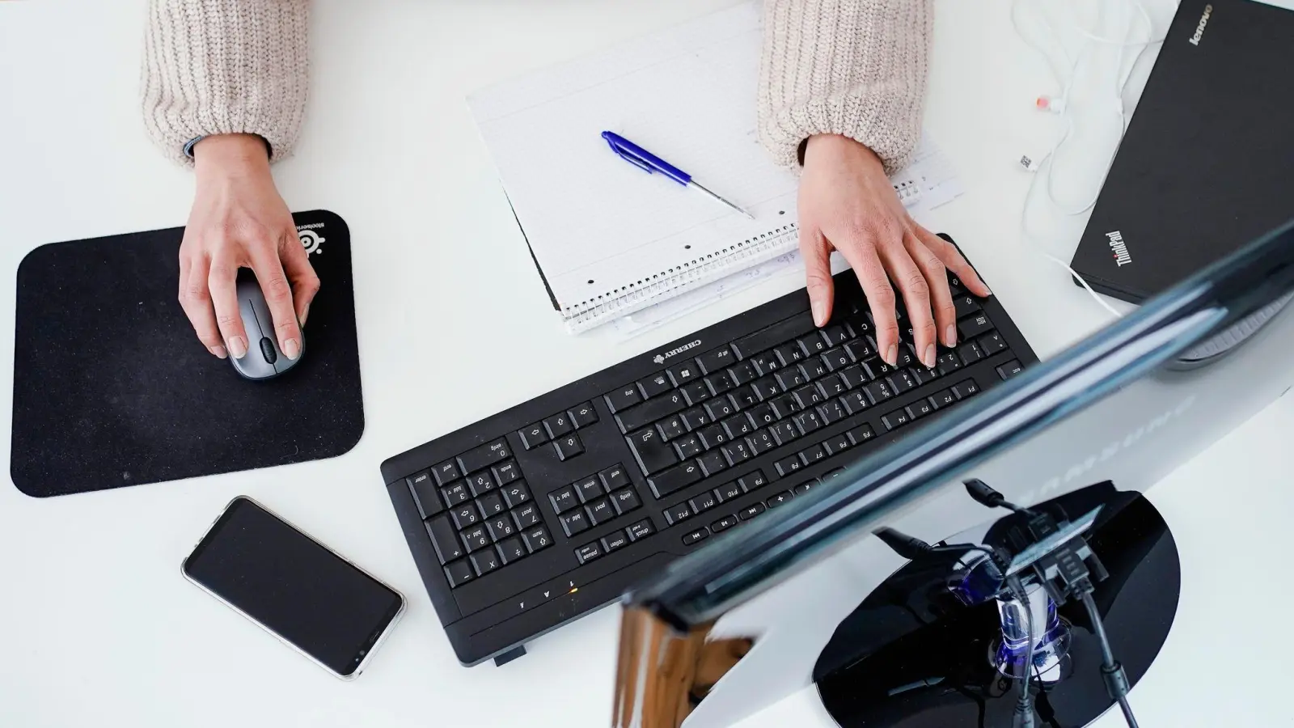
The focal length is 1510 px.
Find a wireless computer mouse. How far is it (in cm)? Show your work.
Pixel: (259, 336)
Opposite edges: (246, 276), (269, 377)
Size in pixels = sqrt((269 - 246)^2 + (377 - 276)^2) = 104 px
Physical size: about 7.9 cm
Depth = focal length * physical size / size in pixels = 1510 * 7.9 / 104 = 114.7 cm
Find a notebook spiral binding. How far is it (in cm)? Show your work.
Pixel: (681, 277)
Opposite edges: (567, 321), (797, 236)
Size in pixels = sqrt((797 - 567)^2 + (321 - 236)^2) = 245 px
Physical size: about 19.3 cm
Depth = focal length * physical size / size in pixels = 1510 * 19.3 / 245 = 119.0 cm
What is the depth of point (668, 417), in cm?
111.9
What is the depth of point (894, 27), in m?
1.252
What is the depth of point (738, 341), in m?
1.146
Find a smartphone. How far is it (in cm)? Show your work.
Pixel: (295, 587)
Opposite edges: (207, 532), (381, 641)
Size in pixels = sqrt((381 - 207)^2 + (641 - 532)^2) = 205 px
Physical size: about 14.7 cm
Depth = focal length * physical size / size in pixels = 1510 * 14.7 / 205 = 108.3 cm
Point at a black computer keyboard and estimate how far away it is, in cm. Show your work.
Pixel: (666, 458)
Opposite edges: (418, 561), (1003, 312)
Size in pixels = sqrt((1003 - 418)^2 + (561 - 312)^2) = 636 px
Physical size: about 46.5 cm
Depth = focal length * physical size / size in pixels = 1510 * 46.5 / 636 = 110.4 cm
